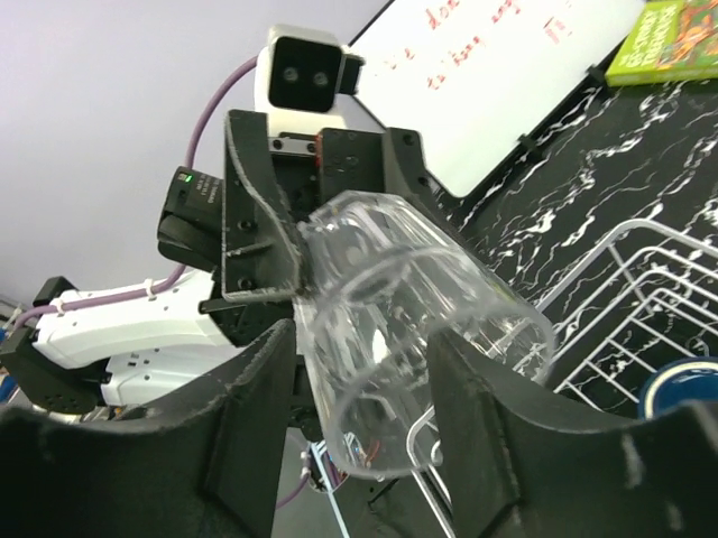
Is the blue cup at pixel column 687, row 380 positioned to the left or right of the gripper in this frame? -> right
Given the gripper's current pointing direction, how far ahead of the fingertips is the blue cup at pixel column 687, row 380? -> 2.2 inches
